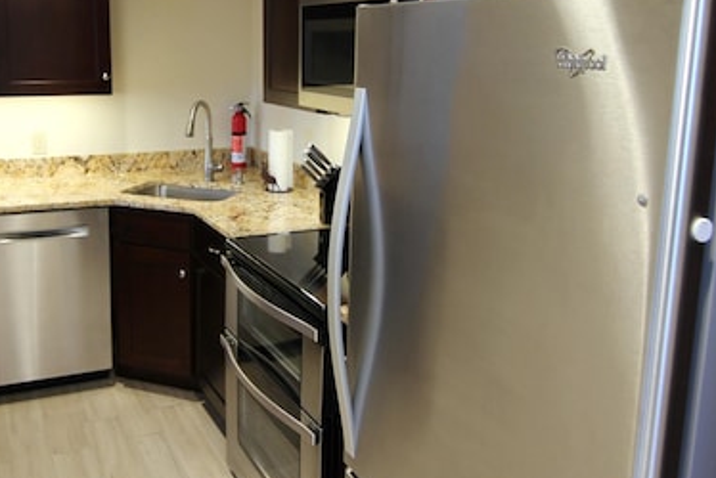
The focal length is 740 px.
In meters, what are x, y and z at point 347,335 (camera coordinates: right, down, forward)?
(-0.03, 0.22, 1.71)

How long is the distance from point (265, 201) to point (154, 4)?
1.33m

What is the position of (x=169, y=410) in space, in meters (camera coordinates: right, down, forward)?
(-0.86, 0.77, 3.35)

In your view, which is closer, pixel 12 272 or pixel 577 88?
pixel 577 88

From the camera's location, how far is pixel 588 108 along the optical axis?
103cm

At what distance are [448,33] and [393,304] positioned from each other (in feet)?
1.77

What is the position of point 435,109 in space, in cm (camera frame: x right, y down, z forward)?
(13, -23, 131)

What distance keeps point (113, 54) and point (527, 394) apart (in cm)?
321

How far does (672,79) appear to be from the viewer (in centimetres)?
93

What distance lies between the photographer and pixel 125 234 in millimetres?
3314

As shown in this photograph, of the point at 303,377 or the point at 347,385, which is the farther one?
the point at 303,377

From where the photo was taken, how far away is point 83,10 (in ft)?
11.0

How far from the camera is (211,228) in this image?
299 cm

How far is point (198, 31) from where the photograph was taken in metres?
3.95

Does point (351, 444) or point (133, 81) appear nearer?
point (351, 444)

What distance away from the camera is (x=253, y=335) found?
8.46 ft

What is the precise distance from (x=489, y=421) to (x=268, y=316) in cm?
126

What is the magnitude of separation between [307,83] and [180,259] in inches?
42.4

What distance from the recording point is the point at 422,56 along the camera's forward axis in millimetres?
1333

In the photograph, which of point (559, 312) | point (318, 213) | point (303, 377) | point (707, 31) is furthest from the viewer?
point (318, 213)

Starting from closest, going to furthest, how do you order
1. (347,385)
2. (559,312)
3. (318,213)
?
(559,312) → (347,385) → (318,213)

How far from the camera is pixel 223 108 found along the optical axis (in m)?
4.11

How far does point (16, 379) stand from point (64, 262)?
0.59 metres
